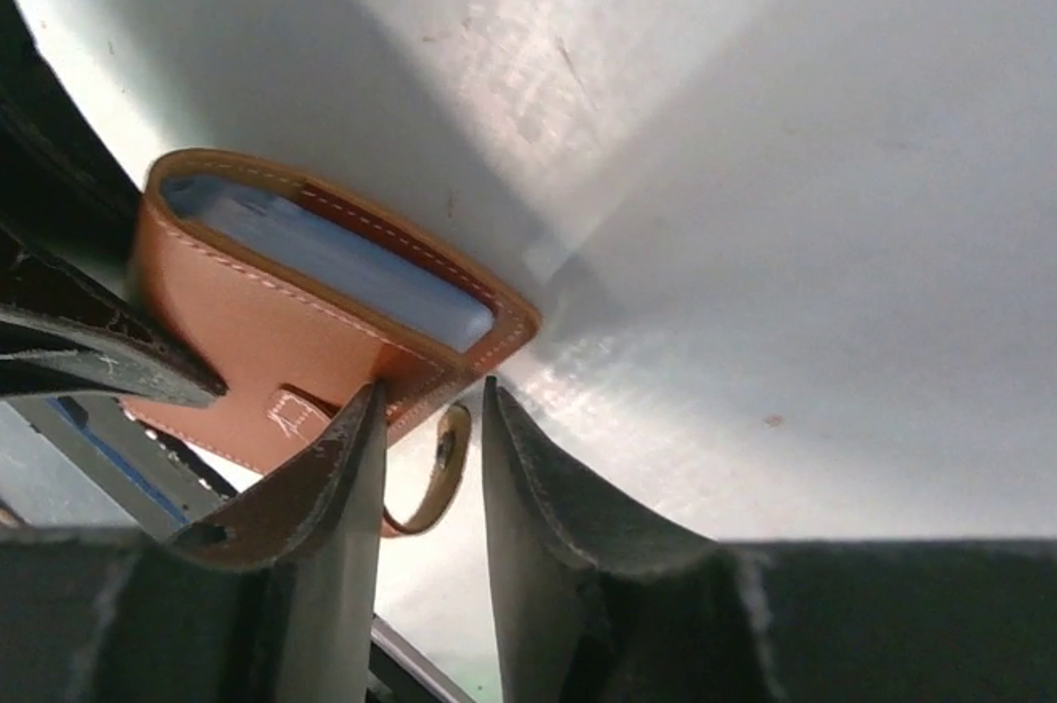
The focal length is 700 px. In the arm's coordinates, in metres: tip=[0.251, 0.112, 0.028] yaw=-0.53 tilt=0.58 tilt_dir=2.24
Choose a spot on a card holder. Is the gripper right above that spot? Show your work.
Card holder: at (296, 342)
Going straight down, the gripper lands at: (433, 396)
Gap right in the image ≈ -0.026 m
Gap up in the image ≈ 0.011 m
Image right, in the arm's axes = (cos(yaw), sin(yaw)) = (cos(-0.53), sin(-0.53)) = (0.863, -0.506)
Image up, in the arm's axes = (-sin(yaw), cos(yaw)) = (0.506, 0.863)
Move = gap right * image right + gap up * image up = -0.026 * (0.863, -0.506) + 0.011 * (0.506, 0.863) = (-0.017, 0.023) m
Target = tip + move = (0.251, 0.112) + (-0.017, 0.023) = (0.234, 0.135) m
Distance to move = sqrt((-0.017)^2 + 0.023^2) = 0.029 m
Lined up (within 0.02 m)? 0.029 >= 0.02, so no
